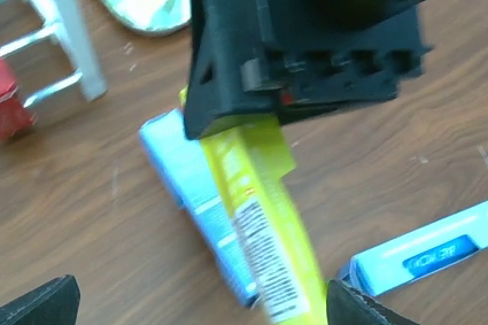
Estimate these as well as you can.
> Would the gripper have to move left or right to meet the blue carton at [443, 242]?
right
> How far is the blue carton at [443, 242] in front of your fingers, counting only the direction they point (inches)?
5.0 in
